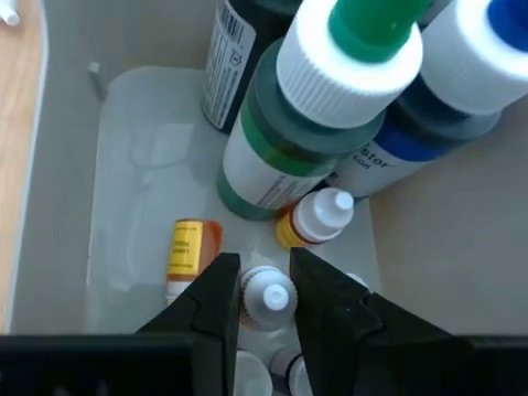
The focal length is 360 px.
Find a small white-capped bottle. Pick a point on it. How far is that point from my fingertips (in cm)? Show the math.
Where the fingertips would meet: at (265, 259), depth ≈ 10.9 cm
Small white-capped bottle: at (312, 224), depth ≈ 12.3 cm
Forward = object depth - fingertip depth = 12.3 - 10.9 = 1.4 cm
Right of the fingertips ≈ 1.7 cm
Down from the fingertips ≈ -1.0 cm
Distance = √(forward² + right² + down²) = √(1.4² + 1.7² + (-1.0)²) = 2.4 cm
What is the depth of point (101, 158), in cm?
15.3
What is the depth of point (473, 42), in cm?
7.5
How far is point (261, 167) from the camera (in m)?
0.103
